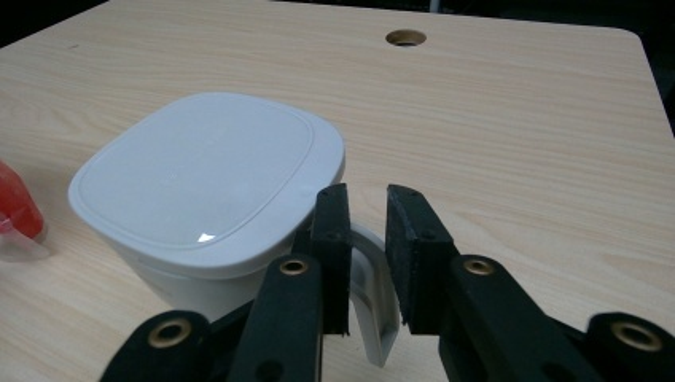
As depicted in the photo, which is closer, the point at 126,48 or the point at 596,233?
the point at 596,233

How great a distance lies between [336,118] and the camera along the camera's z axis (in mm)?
320

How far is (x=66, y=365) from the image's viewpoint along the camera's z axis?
0.19 m

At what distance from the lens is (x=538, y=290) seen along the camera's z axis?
0.639 ft

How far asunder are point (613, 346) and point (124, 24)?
2.163 feet

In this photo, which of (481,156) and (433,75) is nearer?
(481,156)

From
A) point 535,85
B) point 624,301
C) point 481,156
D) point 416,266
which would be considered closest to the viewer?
point 416,266

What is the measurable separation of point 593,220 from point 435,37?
0.941 feet

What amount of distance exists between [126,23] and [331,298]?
622 mm

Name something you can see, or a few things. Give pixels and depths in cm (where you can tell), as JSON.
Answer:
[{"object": "mug", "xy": [198, 174]}, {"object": "pouch", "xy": [16, 210], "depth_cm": 21.8}]

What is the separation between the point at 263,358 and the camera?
4.9 centimetres

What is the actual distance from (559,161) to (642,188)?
0.173ft

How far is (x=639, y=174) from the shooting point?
24.7 cm

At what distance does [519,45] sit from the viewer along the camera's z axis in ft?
1.27

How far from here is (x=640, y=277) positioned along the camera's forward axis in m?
0.20

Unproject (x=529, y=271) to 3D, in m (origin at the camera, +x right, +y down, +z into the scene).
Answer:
(0.113, 0.048, 0.203)

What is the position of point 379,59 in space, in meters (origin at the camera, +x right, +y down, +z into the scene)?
(0.048, -0.148, 0.390)

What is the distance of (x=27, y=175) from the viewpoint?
0.30 m
